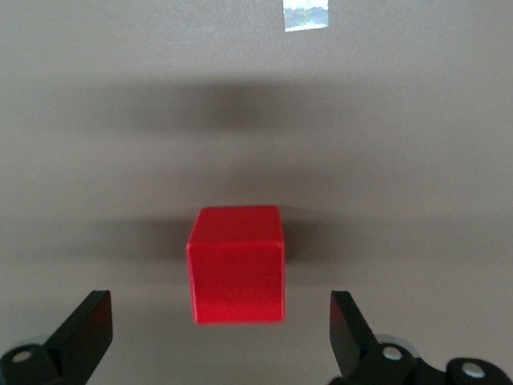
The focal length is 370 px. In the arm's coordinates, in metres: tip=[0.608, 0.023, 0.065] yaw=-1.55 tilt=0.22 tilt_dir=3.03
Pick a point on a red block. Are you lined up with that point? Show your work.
Red block: at (236, 241)
Where the gripper would land: (226, 265)
Offset right in the image ≈ 0.005 m
Offset up in the image ≈ 0.013 m
Image right, in the arm's axes = (cos(yaw), sin(yaw)) = (cos(-1.55), sin(-1.55)) = (0.021, -1.000)
Image up, in the arm's axes = (-sin(yaw), cos(yaw)) = (1.000, 0.021)
Move = offset right · image right + offset up · image up = 0.005 · (0.021, -1.000) + 0.013 · (1.000, 0.021) = (0.013, -0.005) m
Goal = tip + move = (0.608, 0.023) + (0.013, -0.005) = (0.621, 0.018) m
Length of the move = √(0.013² + (-0.005)²) = 0.014 m
Lined up (within 0.02 m)? 0.014 < 0.02, so yes
